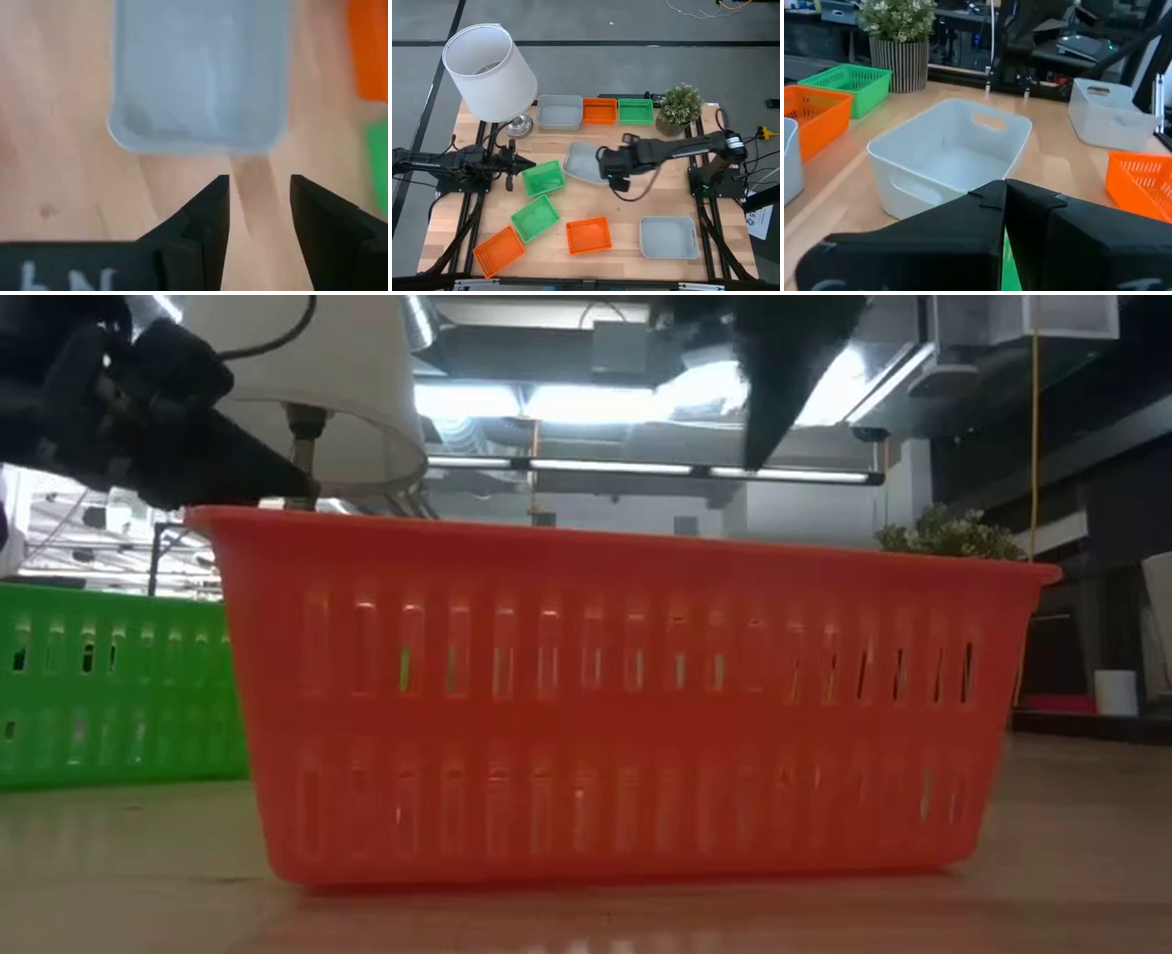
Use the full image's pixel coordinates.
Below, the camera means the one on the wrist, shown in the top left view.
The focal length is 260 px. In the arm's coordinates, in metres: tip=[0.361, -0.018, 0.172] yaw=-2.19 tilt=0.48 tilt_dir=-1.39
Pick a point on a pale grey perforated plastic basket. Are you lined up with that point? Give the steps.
Pale grey perforated plastic basket: at (200, 77)
Spot straight below the gripper: (183, 159)
Error right in the image ~ 0.018 m
Error up in the image ~ 0.087 m
Image right, in the arm's axes = (cos(yaw), sin(yaw)) = (cos(-2.19), sin(-2.19)) = (-0.580, -0.814)
Image up, in the arm's axes = (-sin(yaw), cos(yaw)) = (0.814, -0.580)
Move = error right * image right + error up * image up = 0.018 * (-0.580, -0.814) + 0.087 * (0.814, -0.580) = (0.060, -0.065) m
New position = tip + move = (0.361, -0.018) + (0.060, -0.065) = (0.421, -0.083) m
Length of the move = sqrt(0.060**2 + (-0.065)**2) = 0.088 m
Lined up (within 0.02 m)? 0.088 >= 0.02, so no
